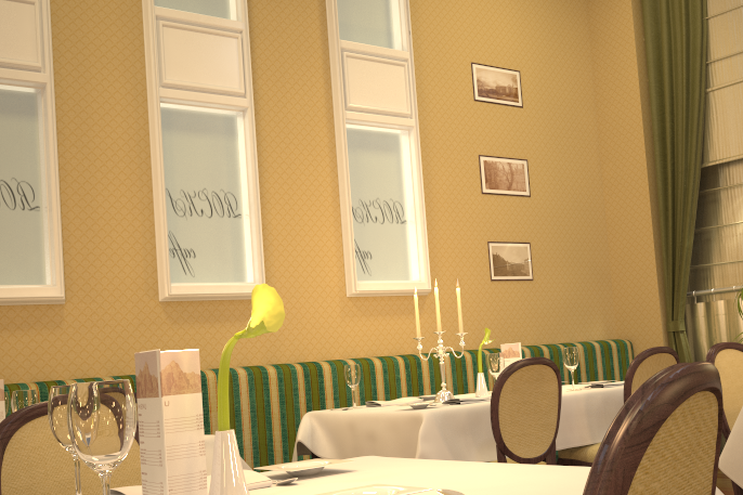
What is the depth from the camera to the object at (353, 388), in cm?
499.8
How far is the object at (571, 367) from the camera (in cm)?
505.4
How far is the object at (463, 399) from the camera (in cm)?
465.5
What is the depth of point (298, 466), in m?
2.024
